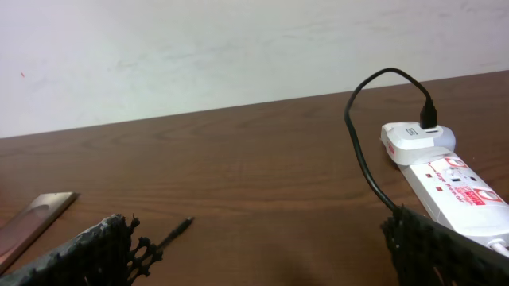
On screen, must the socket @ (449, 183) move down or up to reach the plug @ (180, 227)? Down.
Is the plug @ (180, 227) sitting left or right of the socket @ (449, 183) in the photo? Left.
